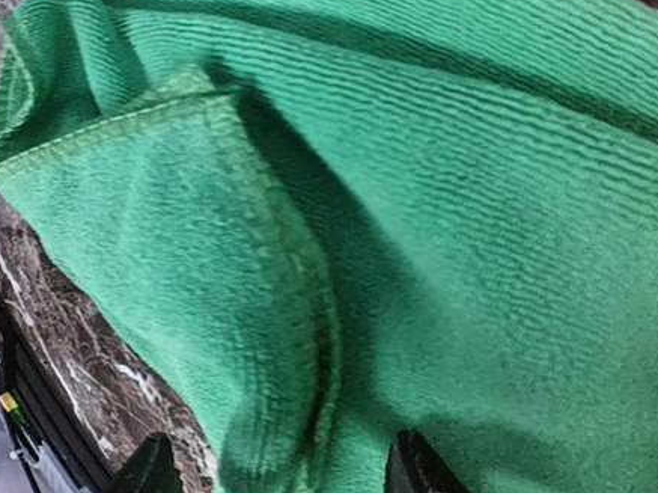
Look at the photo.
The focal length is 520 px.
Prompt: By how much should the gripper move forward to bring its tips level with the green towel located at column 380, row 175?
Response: Roughly 0.013 meters.

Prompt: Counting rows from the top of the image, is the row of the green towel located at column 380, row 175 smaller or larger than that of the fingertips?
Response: Smaller.

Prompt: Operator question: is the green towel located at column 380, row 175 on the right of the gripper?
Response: Yes

